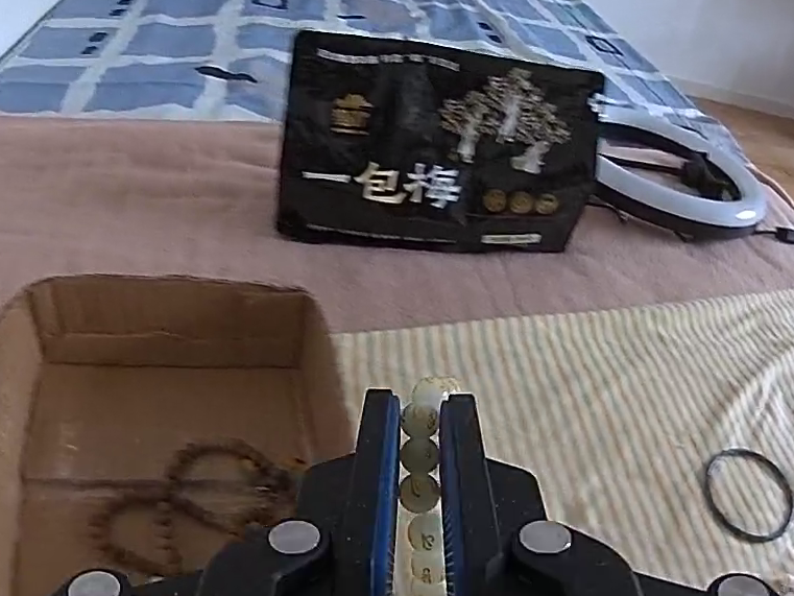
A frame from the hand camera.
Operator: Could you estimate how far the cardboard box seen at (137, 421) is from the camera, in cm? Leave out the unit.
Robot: 31.0
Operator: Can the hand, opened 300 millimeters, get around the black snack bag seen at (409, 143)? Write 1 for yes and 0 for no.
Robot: 1
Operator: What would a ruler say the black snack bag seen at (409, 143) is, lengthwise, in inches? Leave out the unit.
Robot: 9.0
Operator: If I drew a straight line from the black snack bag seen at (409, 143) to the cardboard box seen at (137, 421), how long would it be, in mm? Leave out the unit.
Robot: 258
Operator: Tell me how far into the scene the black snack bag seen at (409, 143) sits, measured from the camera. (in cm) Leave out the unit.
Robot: 44.8
